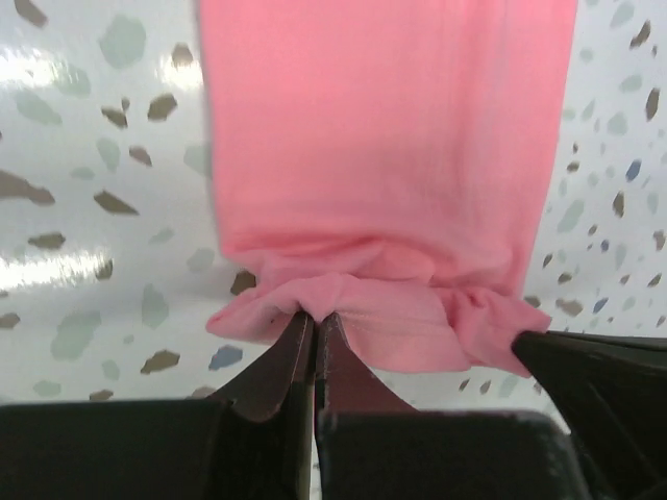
1. What depth would a depth sensor at the camera report for the pinched cloth seen at (318,302)? Answer in cm.
14.3
2. Pick the nearer of point (578,66) and point (224,185).
point (224,185)
3. Between the pinched cloth seen at (318,302) and point (130,361), how far is it? Answer in cm.
11.7
4. Work out which of point (612,94) and point (307,122) is closer to the camera.
point (307,122)
5. Work out how far point (224,185) is from point (7,141). Answer in cm.
8.5
6. How far apart, point to point, are point (307,122) and point (612,94)? Answer in cm.
21.2
